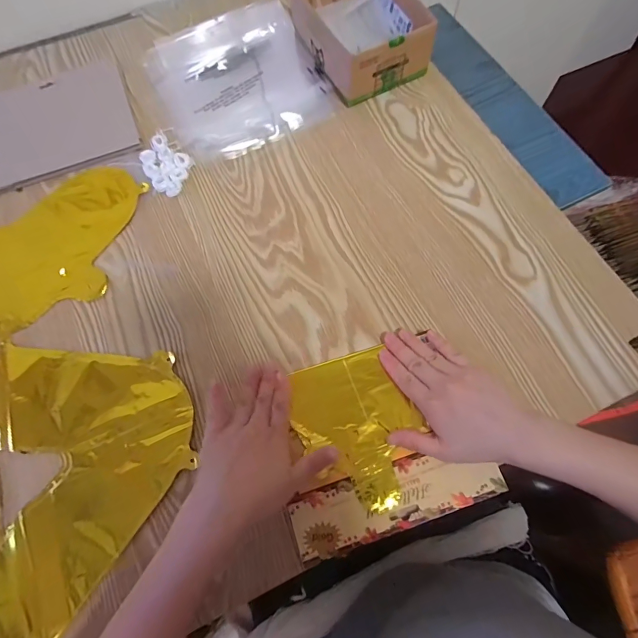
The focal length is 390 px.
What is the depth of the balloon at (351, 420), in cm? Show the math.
Endpoints: (313, 366), (397, 504)
Actual size ≈ 15.7 cm
Size in pixels = √((397 - 313)² + (504 - 366)²) = 162 px
Distance = focal length × actual size / size in pixels = 390 × 15.7 / 162 = 37.8 cm
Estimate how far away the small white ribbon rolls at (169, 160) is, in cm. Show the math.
Endpoints: (140, 152), (182, 189)
Actual size ≈ 7.1 cm
Size in pixels = √((182 - 140)² + (189 - 152)²) = 56 px
Distance = focal length × actual size / size in pixels = 390 × 7.1 / 56 = 49.4 cm
